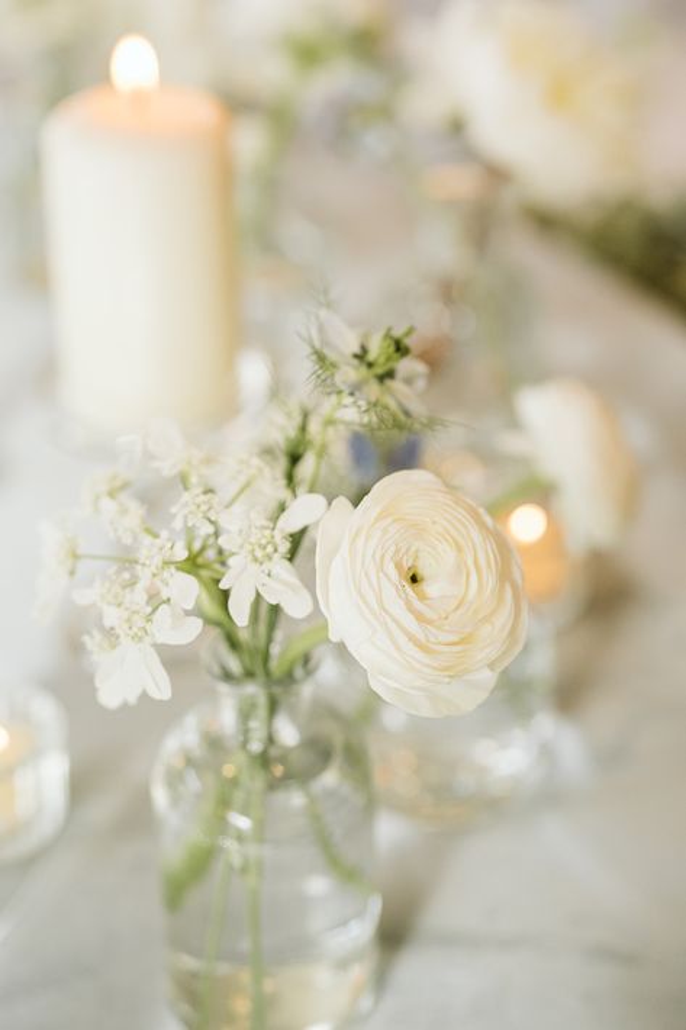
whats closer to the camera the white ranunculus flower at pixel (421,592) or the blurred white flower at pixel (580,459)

the white ranunculus flower

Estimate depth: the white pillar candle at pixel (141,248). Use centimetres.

76.2 cm

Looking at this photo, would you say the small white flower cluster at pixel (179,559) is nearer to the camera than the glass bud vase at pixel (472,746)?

yes

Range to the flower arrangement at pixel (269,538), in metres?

0.465 m

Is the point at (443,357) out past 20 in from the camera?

yes

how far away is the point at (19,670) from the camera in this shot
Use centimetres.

69.2 cm

